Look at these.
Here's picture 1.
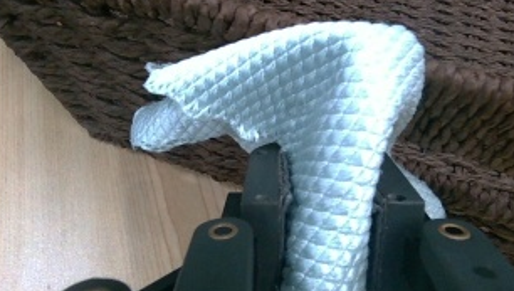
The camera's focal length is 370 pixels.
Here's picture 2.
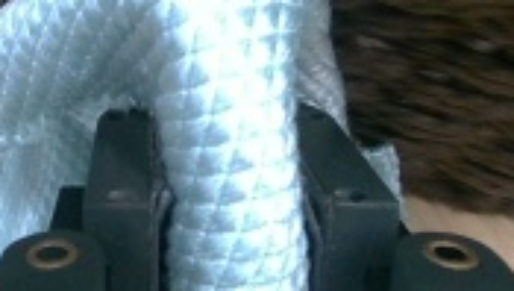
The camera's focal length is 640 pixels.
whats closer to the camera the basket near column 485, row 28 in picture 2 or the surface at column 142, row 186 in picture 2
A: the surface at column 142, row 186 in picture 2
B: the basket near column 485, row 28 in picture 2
A
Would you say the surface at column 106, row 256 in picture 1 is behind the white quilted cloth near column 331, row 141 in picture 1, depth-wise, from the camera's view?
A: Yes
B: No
A
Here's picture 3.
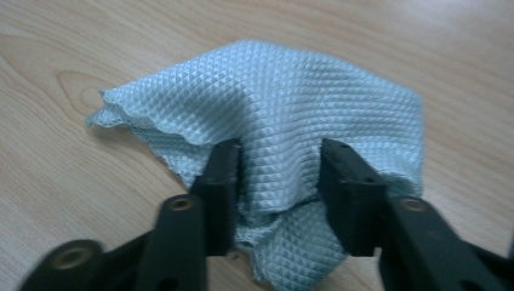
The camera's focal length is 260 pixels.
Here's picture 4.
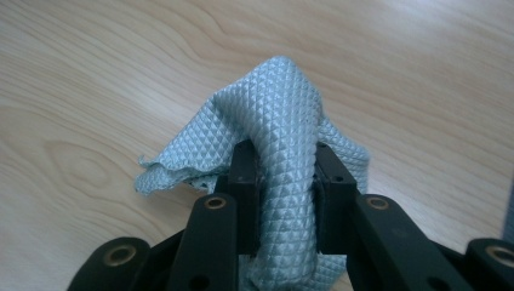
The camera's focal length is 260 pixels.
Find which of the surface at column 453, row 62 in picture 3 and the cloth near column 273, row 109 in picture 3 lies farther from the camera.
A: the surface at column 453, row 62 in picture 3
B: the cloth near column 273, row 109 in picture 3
A
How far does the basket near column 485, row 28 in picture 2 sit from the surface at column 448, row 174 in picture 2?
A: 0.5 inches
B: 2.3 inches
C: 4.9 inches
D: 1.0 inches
B
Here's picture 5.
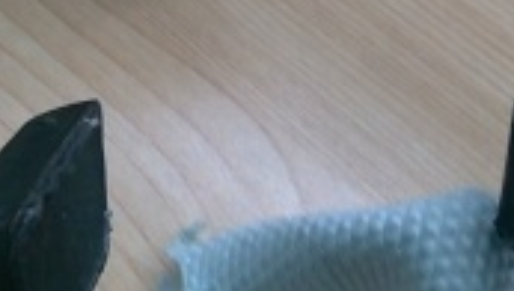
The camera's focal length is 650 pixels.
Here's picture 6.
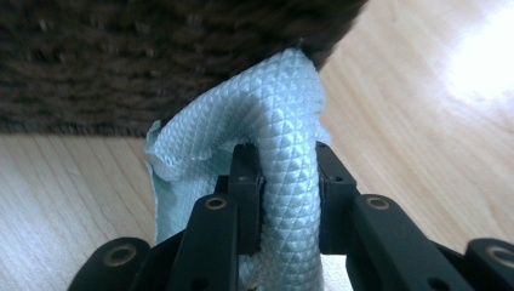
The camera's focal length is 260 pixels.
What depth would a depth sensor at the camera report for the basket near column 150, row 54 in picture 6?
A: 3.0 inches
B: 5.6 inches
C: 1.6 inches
A
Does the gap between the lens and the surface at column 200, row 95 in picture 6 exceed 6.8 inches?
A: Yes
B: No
B
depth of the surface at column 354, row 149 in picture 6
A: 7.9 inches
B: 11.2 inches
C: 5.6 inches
C
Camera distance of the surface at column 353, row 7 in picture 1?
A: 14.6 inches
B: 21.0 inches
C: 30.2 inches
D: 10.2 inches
D
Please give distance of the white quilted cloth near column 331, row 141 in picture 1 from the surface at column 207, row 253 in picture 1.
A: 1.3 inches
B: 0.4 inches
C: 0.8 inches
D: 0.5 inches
A
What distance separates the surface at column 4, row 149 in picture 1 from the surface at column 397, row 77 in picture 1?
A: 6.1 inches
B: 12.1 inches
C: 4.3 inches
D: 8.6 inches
D
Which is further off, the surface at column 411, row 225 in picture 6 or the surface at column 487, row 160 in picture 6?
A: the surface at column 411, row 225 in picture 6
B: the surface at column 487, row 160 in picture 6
B
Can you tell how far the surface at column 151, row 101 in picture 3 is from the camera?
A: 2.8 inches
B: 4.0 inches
B
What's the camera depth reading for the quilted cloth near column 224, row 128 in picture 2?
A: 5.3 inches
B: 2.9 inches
B
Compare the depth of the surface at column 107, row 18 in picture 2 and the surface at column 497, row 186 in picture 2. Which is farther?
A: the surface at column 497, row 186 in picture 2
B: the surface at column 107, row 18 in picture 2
A
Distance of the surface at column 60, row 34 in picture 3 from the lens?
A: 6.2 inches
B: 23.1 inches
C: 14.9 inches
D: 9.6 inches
A
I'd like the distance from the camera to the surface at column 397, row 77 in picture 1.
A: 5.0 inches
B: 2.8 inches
B
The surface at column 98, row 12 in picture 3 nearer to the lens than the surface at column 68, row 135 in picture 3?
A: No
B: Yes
A
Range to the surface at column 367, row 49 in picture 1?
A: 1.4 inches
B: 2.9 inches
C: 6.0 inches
B
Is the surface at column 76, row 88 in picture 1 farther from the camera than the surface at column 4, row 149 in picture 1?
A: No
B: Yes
A
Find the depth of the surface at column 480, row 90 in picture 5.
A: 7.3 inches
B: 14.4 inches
A
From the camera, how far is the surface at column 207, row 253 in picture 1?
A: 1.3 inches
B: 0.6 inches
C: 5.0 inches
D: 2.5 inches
D
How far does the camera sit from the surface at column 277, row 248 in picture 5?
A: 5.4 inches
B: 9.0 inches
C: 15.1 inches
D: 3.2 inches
A
